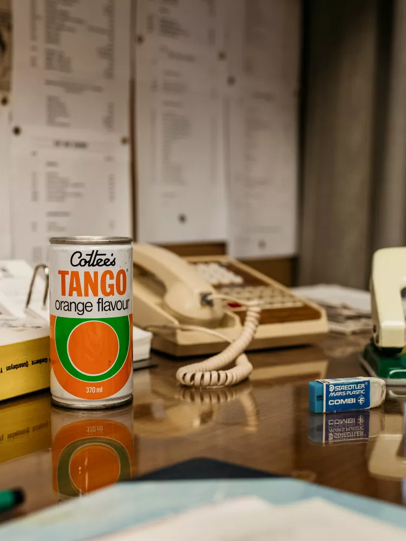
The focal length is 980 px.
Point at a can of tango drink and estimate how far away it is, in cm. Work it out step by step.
Position in the image: (91, 321)
Edges: (90, 236), (91, 407)
Size in pixels = sqrt((91 - 90)^2 + (407 - 236)^2) = 171 px
Physical size: about 13.2 cm
Depth = focal length * physical size / size in pixels = 980 * 13.2 / 171 = 75.6 cm
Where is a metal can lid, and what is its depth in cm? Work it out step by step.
Position in the image: (90, 239)
Edges: (49, 239), (131, 239)
Size in pixels = 131 - 49 = 82 px
Physical size: about 6.3 cm
Depth = focal length * physical size / size in pixels = 980 * 6.3 / 82 = 75.3 cm
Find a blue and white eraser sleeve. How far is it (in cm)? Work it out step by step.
Position in the image: (346, 394)
Edges: (308, 397), (385, 390)
Size in pixels = sqrt((385 - 308)^2 + (397 - 390)^2) = 77 px
Physical size: about 6.3 cm
Depth = focal length * physical size / size in pixels = 980 * 6.3 / 77 = 80.2 cm
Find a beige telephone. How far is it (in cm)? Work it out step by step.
Position in the image: (216, 312)
Edges: (133, 289), (316, 338)
Size in pixels = sqrt((316 - 133)^2 + (338 - 289)^2) = 189 px
Physical size: about 19.7 cm
Depth = focal length * physical size / size in pixels = 980 * 19.7 / 189 = 102.1 cm
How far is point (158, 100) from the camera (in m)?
1.450
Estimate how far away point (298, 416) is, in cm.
78.5
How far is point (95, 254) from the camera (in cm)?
74.8
